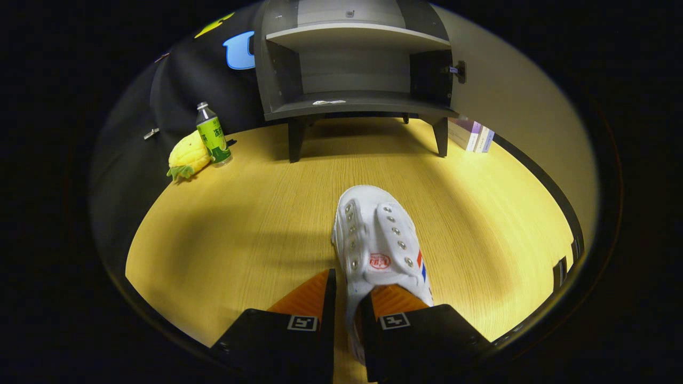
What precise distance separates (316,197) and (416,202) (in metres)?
0.15

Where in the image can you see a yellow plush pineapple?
(187,156)

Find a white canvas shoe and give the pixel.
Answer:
(376, 240)

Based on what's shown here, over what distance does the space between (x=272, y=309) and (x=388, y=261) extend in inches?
3.54

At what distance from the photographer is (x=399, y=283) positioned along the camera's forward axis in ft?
0.35

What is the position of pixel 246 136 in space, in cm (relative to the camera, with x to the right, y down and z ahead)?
(-34.1, -24.7, 49.3)

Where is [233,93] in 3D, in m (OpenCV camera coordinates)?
(-0.414, -0.445, 0.423)

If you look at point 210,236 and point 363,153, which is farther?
point 363,153

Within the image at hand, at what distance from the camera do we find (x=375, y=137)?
0.40 metres

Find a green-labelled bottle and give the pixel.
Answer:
(213, 136)

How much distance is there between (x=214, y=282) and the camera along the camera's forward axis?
0.15 metres

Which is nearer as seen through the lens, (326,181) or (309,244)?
(309,244)

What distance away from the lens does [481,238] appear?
18.3 cm

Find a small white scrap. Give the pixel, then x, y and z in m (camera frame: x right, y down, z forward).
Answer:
(334,102), at (-0.020, -0.191, 0.256)

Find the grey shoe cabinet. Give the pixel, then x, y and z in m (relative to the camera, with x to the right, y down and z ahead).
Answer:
[357,102], at (0.020, -0.187, 0.251)

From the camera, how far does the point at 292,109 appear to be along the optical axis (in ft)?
0.78

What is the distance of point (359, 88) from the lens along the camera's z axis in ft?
1.45

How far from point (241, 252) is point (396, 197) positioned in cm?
23.3

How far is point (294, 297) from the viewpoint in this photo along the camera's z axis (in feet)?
0.31

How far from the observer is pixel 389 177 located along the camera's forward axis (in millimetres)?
283

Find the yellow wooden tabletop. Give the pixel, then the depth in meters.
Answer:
[240,240], 0.202 meters

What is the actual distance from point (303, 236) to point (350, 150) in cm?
23.5

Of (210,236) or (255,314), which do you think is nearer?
(255,314)
